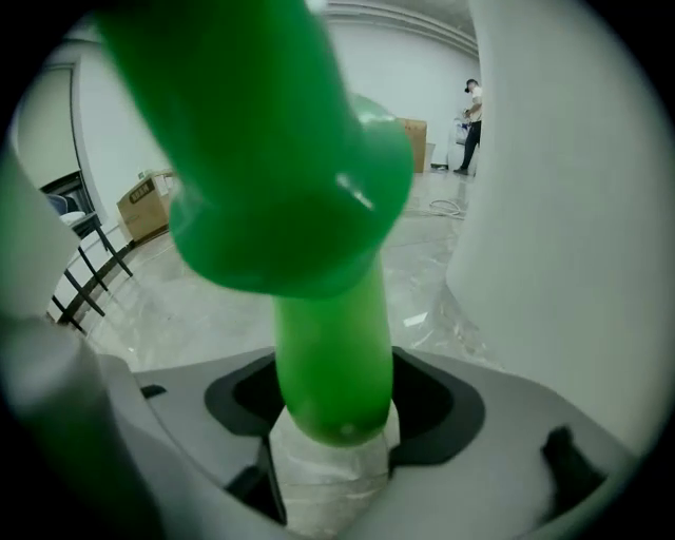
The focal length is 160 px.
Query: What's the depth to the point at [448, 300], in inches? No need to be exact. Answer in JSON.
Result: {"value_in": 11}
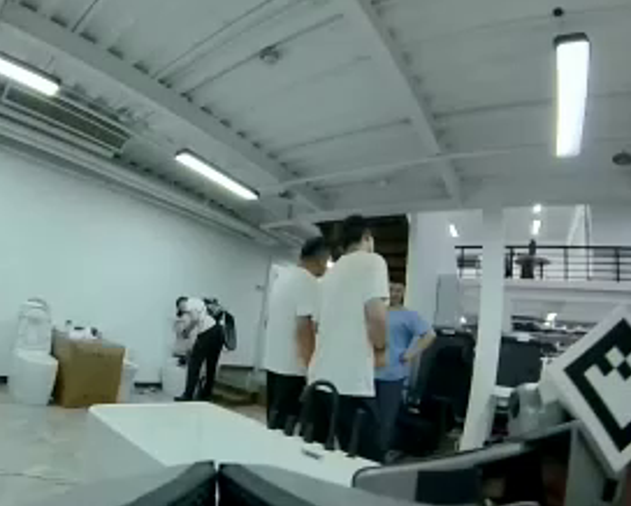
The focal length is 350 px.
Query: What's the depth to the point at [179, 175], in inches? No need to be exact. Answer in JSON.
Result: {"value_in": 172}
